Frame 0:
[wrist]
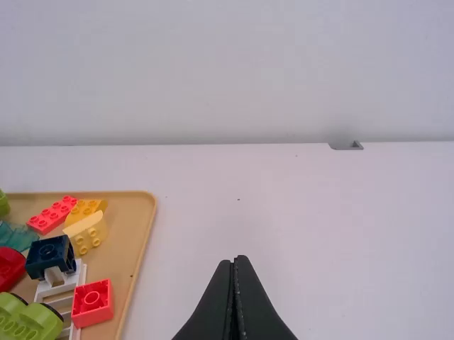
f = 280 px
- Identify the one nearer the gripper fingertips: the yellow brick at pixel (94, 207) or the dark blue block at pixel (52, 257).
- The dark blue block.
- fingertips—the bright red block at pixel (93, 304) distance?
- Approx. 21.9 centimeters.
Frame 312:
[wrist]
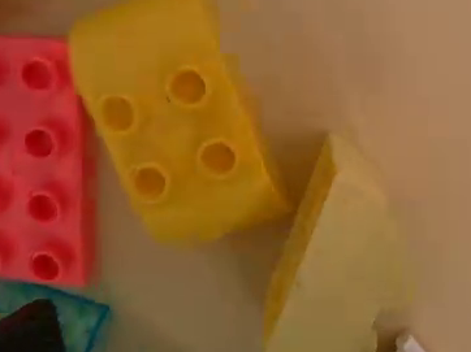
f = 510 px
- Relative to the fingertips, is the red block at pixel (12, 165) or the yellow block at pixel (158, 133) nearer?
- The yellow block.
